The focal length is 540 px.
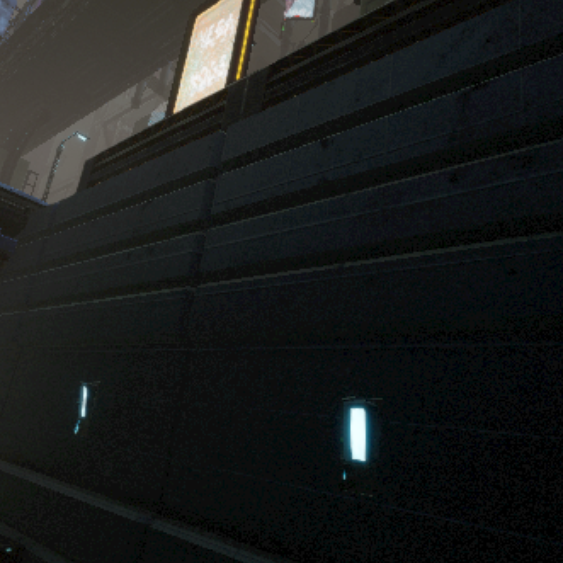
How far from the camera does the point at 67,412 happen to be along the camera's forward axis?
9.67 m

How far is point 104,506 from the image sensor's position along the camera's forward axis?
25.6 ft

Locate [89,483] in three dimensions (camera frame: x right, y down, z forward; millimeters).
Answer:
(-3168, 3290, 8892)

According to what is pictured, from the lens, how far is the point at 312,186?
23.1ft

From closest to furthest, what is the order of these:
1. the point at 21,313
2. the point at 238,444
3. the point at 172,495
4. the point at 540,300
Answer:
the point at 540,300, the point at 238,444, the point at 172,495, the point at 21,313

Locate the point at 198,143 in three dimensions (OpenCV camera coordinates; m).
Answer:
(-1.47, -2.42, 9.27)

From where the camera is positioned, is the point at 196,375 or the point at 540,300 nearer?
the point at 540,300

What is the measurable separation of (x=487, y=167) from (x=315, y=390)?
2.96 meters

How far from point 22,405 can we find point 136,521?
5.08m

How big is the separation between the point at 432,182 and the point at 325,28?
24.3 metres

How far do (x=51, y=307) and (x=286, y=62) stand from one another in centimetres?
688

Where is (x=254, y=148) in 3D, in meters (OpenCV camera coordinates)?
(-0.43, -2.03, 8.13)

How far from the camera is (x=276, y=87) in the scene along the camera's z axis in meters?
9.03

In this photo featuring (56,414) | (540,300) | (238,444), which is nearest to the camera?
(540,300)

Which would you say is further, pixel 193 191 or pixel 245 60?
pixel 245 60

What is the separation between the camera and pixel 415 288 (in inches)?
220

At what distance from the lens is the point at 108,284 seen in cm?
976

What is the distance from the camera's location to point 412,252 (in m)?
6.00

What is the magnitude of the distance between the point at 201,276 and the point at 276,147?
7.23 feet

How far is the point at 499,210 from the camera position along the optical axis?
208 inches

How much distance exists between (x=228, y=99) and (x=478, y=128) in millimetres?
5477

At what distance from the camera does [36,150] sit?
217 feet

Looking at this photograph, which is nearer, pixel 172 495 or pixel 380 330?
pixel 380 330
